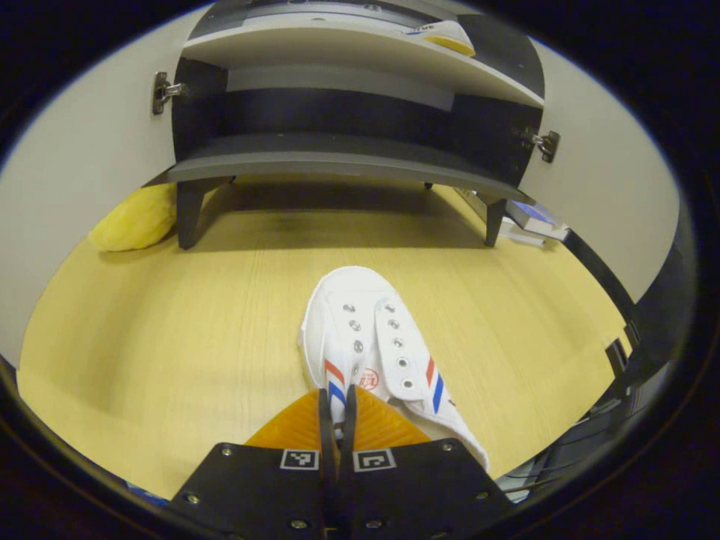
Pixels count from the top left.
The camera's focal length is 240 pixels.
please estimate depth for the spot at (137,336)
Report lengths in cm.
About 13 cm
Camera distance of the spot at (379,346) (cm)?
About 15 cm
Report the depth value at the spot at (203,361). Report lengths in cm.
About 14 cm
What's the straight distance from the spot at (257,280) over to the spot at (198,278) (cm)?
About 6 cm
